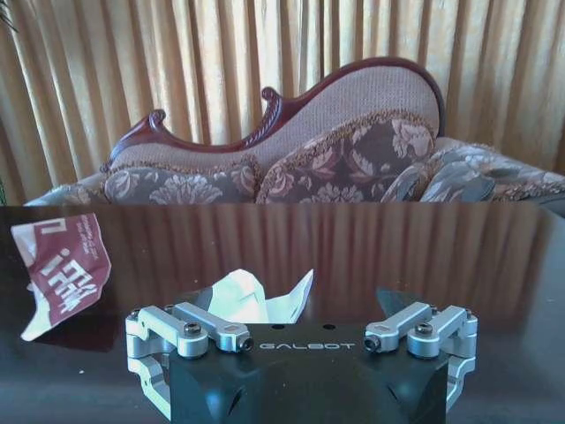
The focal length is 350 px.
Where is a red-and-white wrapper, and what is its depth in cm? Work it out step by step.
Location: (64, 253)
Edge pixels: (31, 279), (108, 272)
Span in the image = √((108 - 31)² + (279 - 272)²) = 77 px
Actual span ≈ 6.9 cm
Distance = focal length · actual span / span in the image = 350 · 6.9 / 77 = 31.4 cm
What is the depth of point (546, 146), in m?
2.106
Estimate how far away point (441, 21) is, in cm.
194.8
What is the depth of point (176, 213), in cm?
52.5
